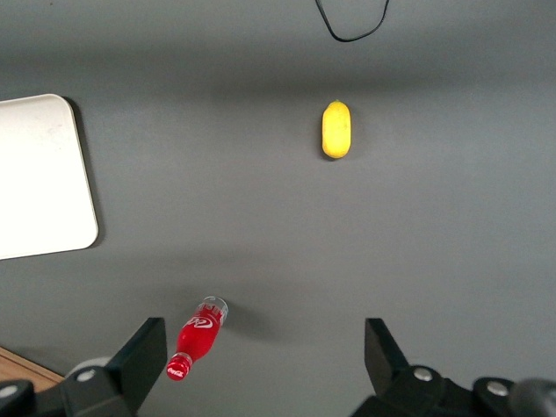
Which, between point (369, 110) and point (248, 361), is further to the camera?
point (248, 361)

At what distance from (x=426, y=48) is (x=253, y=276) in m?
0.464

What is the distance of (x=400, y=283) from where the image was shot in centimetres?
59.8

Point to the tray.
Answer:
(36,174)

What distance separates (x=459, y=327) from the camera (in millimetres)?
608

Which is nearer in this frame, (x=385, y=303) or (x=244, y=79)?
(x=244, y=79)

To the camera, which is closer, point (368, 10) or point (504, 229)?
point (368, 10)

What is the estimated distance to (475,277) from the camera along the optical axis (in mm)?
593

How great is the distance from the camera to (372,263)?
0.594 m

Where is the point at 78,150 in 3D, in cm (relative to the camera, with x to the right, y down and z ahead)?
(-32.8, -9.6, 58.3)

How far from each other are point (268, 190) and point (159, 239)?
0.206 metres

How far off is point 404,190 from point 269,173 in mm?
225

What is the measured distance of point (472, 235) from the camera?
1.906 ft

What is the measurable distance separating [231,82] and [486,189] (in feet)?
1.474

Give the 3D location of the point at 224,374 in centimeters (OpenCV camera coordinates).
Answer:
(-9.7, 30.0, 63.6)

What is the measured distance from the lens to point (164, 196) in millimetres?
592

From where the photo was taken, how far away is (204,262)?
0.607 metres

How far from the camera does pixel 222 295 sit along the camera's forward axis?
61.5 cm
